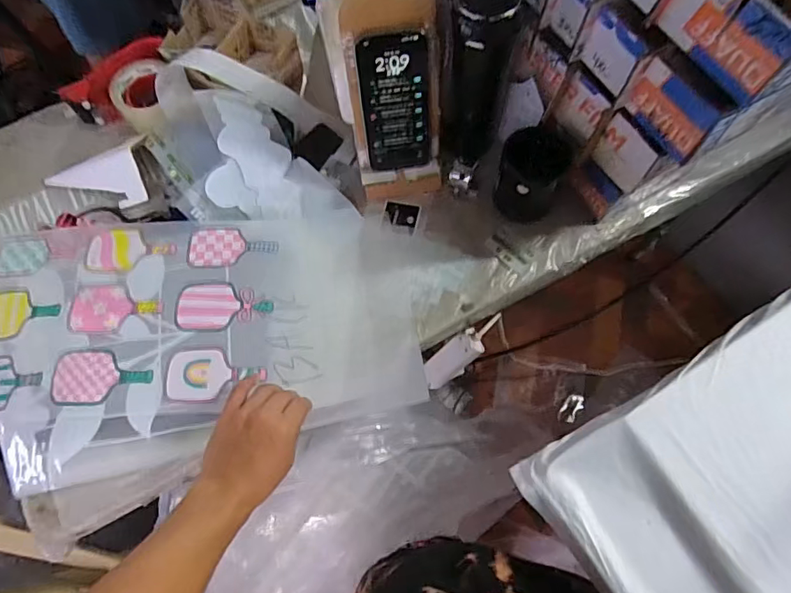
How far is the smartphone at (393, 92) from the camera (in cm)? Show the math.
Edge pixels: (389, 32), (405, 168)
Real size across the view: about 16.0 cm
Size in the image = sqrt((405 - 389)^2 + (168 - 32)^2) = 137 px
Focal length: about 510 px
Depth = focal length * real size / size in the image = 510 * 16.0 / 137 = 59.6 cm
